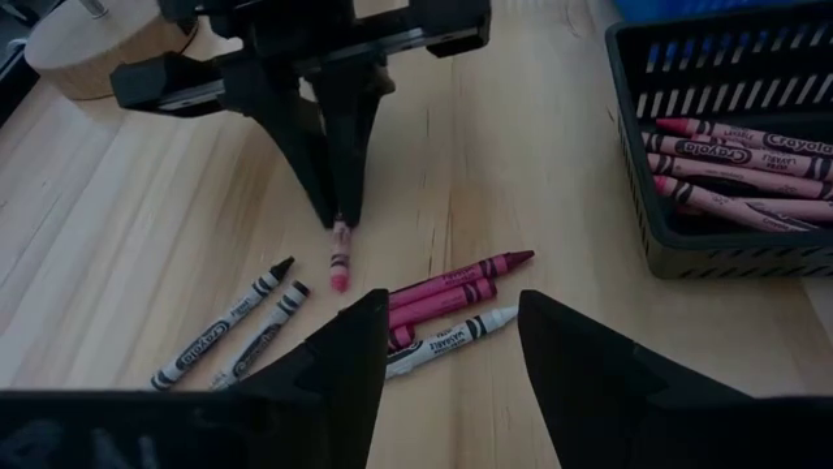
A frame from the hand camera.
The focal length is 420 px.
If a robot sorting these two by position mixed up its rule and ordered them left-to-right instead of right-to-left, which comes first, the pink crayon at (478, 291) or the silvery-grey crayon at (177, 366)? Answer in JSON.
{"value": "the silvery-grey crayon"}

If you numbered the pinkish-red crayon at (499, 265) and the silvery-grey crayon at (177, 366) from right to left, which would get number 1: the silvery-grey crayon at (177, 366) or the pinkish-red crayon at (499, 265)? Answer in JSON.
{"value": "the pinkish-red crayon"}

If rows were numbered upward starting from the bottom edge, which of the pinkish-red crayon at (499, 265) or the silvery-grey crayon at (177, 366) would be in a higher-numbered row? Answer in JSON.
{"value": "the pinkish-red crayon"}

